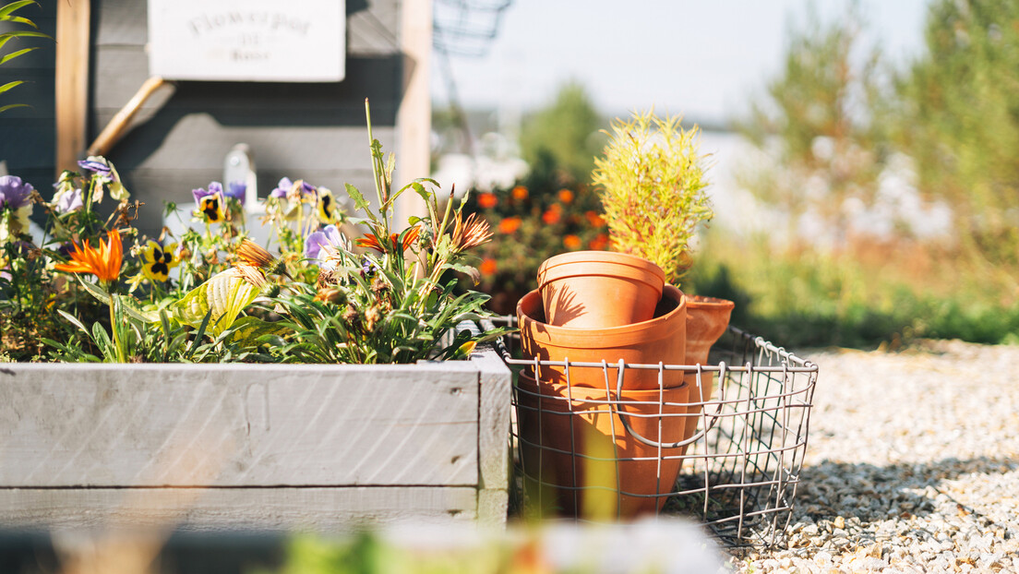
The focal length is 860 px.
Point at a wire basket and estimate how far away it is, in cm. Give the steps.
Position in the image: (643, 443)
Edge pixels: (511, 446), (805, 436)
Size in pixels = √((805 − 511)² + (446 − 436)²) = 294 px
Actual size ≈ 37.0 cm
Distance = focal length × actual size / size in pixels = 860 × 37.0 / 294 = 108.2 cm
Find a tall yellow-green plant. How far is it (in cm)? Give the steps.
Position in the image: (653, 190)
Edge pixels: (643, 113), (669, 281)
Size in pixels = √((669 − 643)² + (281 − 113)²) = 170 px
Actual size ≈ 25.1 cm
Distance = focal length × actual size / size in pixels = 860 × 25.1 / 170 = 127.0 cm
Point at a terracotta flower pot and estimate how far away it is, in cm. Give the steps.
Position in the image: (598, 447)
Edge pixels: (521, 438), (679, 459)
Size in pixels = √((679 − 521)² + (459 − 438)²) = 159 px
Actual size ≈ 19.5 cm
Distance = focal length × actual size / size in pixels = 860 × 19.5 / 159 = 105.5 cm
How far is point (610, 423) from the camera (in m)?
1.034
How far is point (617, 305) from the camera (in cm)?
109.3
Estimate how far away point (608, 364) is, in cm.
103.7
